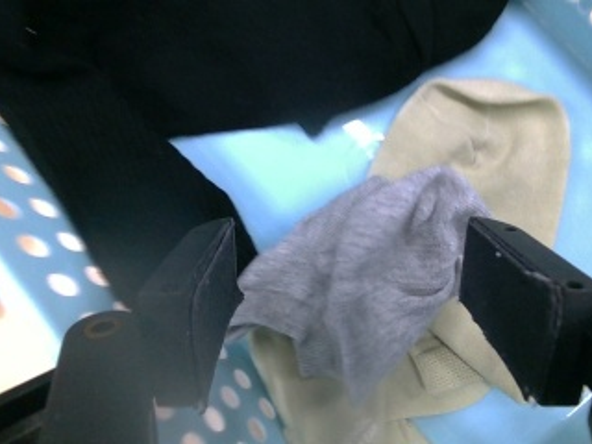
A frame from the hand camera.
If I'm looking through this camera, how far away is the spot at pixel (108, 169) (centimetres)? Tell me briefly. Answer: The spot at pixel (108, 169) has a depth from the camera of 16.4 centimetres.
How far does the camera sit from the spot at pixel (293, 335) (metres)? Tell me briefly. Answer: The camera is separated from the spot at pixel (293, 335) by 0.148 metres.
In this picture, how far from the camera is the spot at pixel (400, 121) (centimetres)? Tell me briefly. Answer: In camera coordinates, the spot at pixel (400, 121) has a depth of 17.0 centimetres.
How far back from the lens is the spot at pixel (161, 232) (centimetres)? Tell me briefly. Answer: Measured from the camera, the spot at pixel (161, 232) is 16.1 centimetres away.
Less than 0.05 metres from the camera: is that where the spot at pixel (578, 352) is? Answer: no
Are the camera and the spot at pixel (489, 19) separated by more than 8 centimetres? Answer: yes
